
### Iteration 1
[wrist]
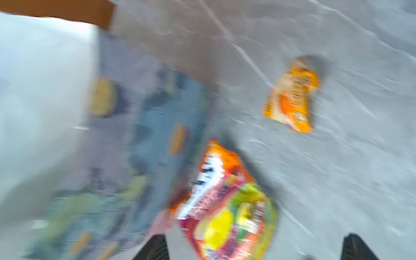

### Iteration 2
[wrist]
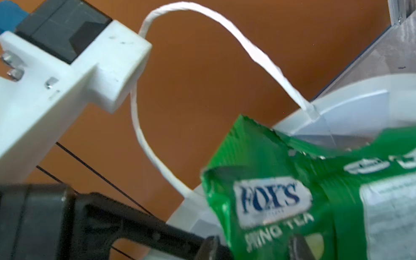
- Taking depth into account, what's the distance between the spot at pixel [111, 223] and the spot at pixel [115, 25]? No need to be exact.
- ~0.08 metres
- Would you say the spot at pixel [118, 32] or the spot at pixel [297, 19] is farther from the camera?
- the spot at pixel [297, 19]
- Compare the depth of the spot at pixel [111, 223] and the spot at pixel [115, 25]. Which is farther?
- the spot at pixel [115, 25]
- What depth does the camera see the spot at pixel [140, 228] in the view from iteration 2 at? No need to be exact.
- ~0.12 metres
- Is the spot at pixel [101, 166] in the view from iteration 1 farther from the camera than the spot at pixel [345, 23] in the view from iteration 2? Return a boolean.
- false
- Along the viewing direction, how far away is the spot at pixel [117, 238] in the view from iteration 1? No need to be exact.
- ~0.33 metres
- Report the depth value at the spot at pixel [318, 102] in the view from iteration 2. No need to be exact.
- ~0.14 metres
